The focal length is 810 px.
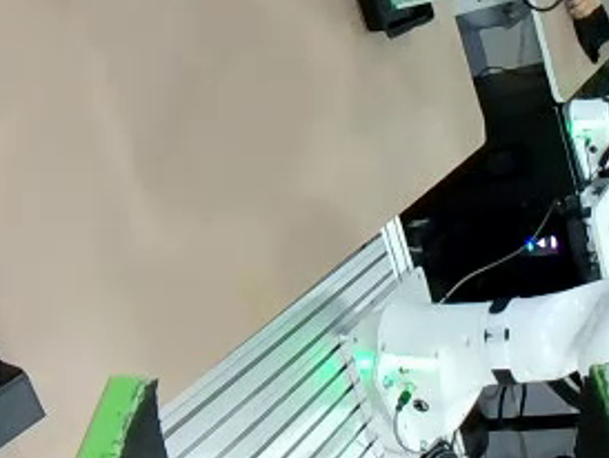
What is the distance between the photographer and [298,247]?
73.1 centimetres

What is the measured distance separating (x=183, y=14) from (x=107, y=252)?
0.697ft

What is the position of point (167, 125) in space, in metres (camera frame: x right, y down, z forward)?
(-0.105, -0.078, 0.609)

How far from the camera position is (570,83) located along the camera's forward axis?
1.989m

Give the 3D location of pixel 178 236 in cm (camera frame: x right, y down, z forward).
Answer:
(-9.5, 0.7, 60.7)

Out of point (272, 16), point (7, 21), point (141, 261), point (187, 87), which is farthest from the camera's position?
point (272, 16)

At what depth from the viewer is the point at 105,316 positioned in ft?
1.760

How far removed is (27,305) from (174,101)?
0.690 feet

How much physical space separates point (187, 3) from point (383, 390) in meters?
0.586

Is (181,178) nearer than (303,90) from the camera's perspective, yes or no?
Yes

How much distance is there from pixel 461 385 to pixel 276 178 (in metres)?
0.478

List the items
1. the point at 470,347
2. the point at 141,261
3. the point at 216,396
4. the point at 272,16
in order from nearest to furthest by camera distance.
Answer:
the point at 141,261, the point at 272,16, the point at 216,396, the point at 470,347

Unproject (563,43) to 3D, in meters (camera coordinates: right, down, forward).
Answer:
(0.670, -0.479, 1.981)

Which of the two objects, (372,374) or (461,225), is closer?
(372,374)

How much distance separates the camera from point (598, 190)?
2.056m

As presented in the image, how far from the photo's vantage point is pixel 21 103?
1.633ft

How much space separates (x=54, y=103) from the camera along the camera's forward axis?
20.51 inches

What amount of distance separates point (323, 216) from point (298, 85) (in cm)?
12.7

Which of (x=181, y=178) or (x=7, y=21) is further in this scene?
(x=181, y=178)

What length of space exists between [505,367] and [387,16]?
18.69 inches

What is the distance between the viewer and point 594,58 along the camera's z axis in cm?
220.7

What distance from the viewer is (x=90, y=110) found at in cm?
54.7

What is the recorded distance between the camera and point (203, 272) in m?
0.623
